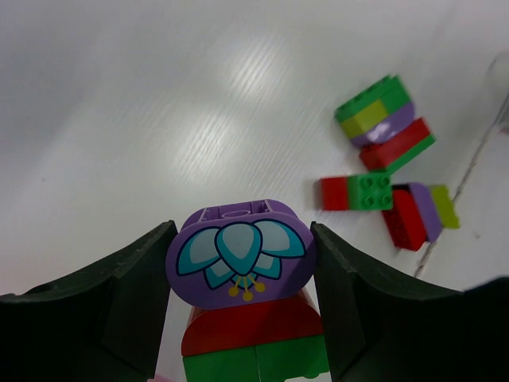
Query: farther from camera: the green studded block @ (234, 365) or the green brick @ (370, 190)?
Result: The green brick.
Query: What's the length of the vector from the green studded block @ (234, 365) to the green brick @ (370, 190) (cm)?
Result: Roughly 18.2 centimetres.
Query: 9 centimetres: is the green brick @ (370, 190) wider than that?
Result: Nope.
